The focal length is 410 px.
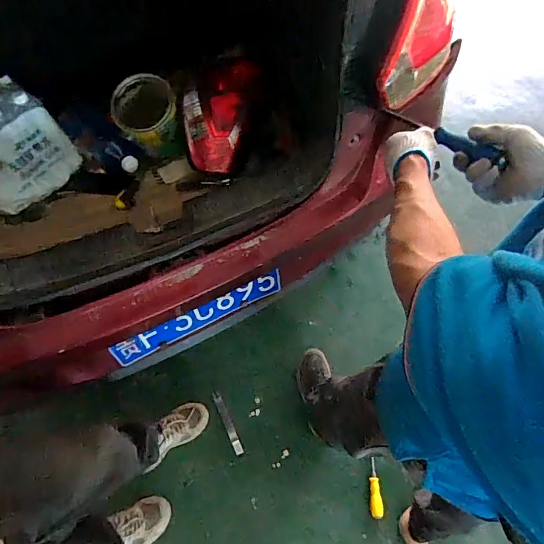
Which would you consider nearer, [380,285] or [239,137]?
[239,137]

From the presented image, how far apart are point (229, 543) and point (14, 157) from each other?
1.171 m

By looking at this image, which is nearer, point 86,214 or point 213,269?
point 213,269

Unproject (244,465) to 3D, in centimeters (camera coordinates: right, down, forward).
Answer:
(-8.4, 58.7, 124.8)

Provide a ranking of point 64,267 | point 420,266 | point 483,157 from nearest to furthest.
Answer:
point 420,266, point 483,157, point 64,267

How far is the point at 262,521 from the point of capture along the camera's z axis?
1.195 metres

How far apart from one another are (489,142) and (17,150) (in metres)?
1.025

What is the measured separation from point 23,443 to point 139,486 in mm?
358

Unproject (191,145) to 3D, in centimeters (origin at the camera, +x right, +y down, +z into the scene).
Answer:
(-19.5, -30.6, 99.5)

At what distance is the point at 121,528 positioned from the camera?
1.099 meters

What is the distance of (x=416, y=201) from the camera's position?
1.560ft

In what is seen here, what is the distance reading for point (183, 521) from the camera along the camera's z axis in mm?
1163

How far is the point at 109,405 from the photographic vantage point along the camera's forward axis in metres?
1.255

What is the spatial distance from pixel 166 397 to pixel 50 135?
826mm

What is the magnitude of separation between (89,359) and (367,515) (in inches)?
35.14

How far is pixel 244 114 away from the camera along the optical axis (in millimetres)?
1112

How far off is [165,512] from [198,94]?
1.148 metres

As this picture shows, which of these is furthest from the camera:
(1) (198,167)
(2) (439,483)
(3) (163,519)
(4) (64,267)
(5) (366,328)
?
(5) (366,328)

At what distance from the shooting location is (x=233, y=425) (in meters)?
1.312

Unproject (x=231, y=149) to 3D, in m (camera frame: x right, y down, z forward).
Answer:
(-0.100, -0.303, 1.023)

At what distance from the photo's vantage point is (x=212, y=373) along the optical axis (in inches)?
54.77

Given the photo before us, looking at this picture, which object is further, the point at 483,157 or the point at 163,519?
the point at 163,519

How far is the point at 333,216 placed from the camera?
920mm
